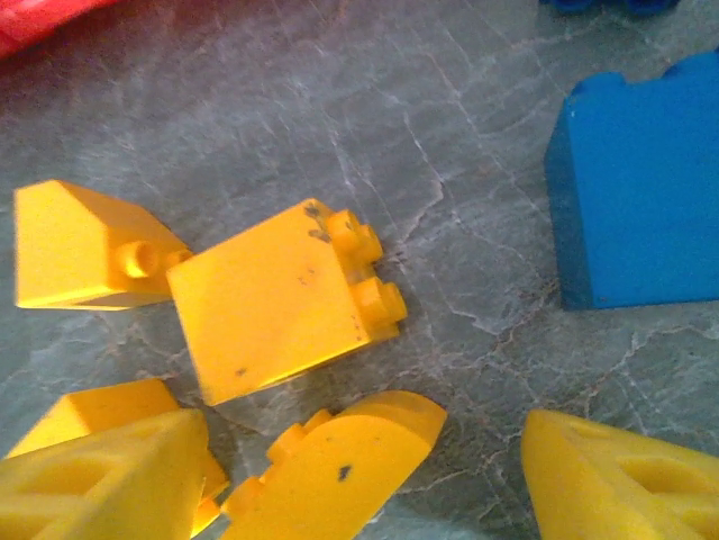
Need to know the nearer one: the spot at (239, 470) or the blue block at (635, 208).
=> the blue block at (635, 208)
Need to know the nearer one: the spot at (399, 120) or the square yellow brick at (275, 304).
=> the square yellow brick at (275, 304)
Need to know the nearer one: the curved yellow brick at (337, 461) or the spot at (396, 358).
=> the curved yellow brick at (337, 461)
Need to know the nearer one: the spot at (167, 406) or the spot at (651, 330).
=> the spot at (651, 330)
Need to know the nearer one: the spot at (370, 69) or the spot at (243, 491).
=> the spot at (243, 491)
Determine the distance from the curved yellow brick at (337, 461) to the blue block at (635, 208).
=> 6.9 centimeters
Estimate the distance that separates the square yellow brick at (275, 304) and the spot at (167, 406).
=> 6.1 centimeters
